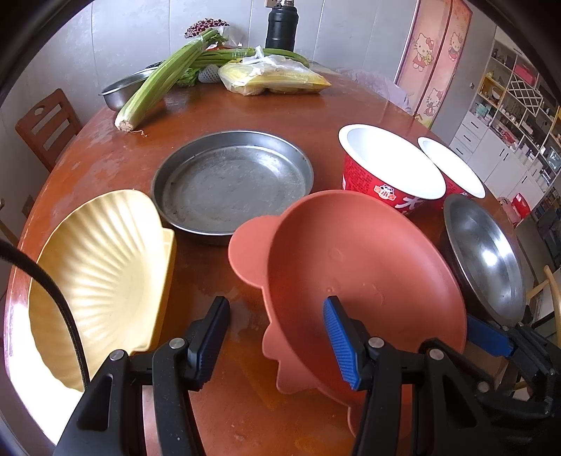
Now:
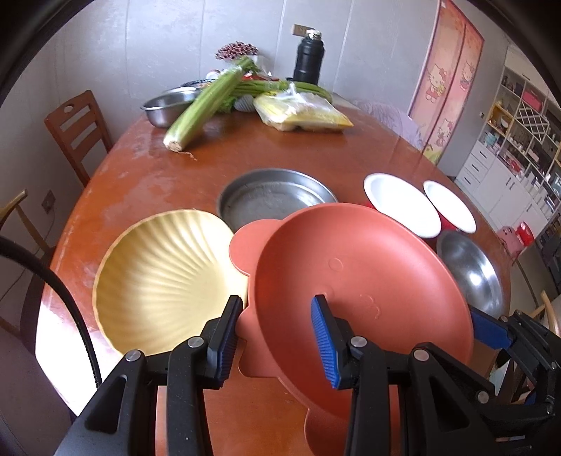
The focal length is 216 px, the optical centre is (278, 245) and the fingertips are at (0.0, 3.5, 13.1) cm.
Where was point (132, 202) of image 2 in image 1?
[79, 192]
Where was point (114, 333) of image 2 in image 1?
[48, 344]
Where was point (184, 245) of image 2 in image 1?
[113, 233]
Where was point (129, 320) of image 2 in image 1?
[61, 330]
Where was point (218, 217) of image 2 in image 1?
[147, 195]
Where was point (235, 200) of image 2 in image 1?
[181, 174]
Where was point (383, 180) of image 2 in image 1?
[365, 131]
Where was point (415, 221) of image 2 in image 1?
[413, 184]
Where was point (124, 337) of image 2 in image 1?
[58, 348]
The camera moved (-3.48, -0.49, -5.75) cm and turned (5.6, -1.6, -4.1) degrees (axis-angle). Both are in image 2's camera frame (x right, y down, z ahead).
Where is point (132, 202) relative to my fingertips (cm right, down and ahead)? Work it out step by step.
In image 1: (79, 192)
Lens distortion: too large to triangulate
Estimated depth ≈ 24.1 cm
Right of the camera ≈ -19.9 cm
Down from the camera ≈ -5.8 cm
Offset = (right, down, depth) - fingertips = (-19.9, -5.8, 24.1) - (0.0, 3.5, 13.1) = (-19.9, -9.3, 11.0) cm
Between the fingers? no
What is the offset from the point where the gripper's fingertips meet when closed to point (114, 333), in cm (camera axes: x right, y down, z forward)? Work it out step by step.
In image 1: (48, 344)
Lens distortion: too large to triangulate
Estimated depth ≈ 12.2 cm
Right of the camera ≈ -12.8 cm
Down from the camera ≈ 6.9 cm
Offset = (right, down, depth) - fingertips = (-12.8, 6.9, 12.2) - (0.0, 3.5, 13.1) = (-12.8, 3.4, -0.9) cm
Between the fingers? no
